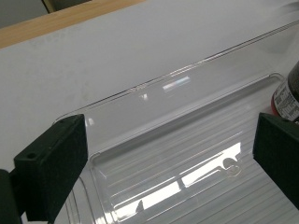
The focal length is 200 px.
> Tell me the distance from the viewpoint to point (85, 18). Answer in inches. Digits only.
14.9
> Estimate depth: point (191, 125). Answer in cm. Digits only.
22.5
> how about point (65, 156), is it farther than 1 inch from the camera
yes
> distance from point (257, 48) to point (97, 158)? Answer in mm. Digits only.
255
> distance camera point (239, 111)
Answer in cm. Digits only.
23.0
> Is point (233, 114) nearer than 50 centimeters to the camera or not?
yes
